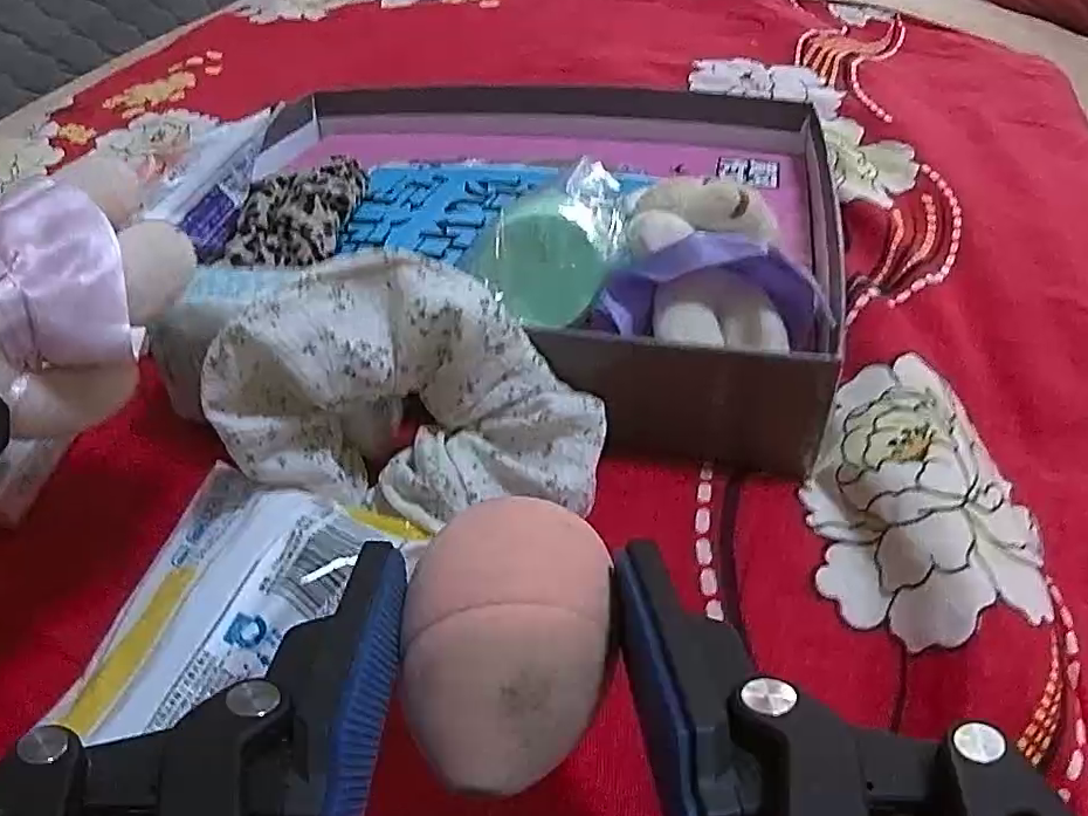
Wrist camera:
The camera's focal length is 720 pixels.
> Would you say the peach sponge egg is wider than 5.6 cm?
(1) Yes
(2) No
2
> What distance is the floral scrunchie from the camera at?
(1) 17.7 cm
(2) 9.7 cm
1
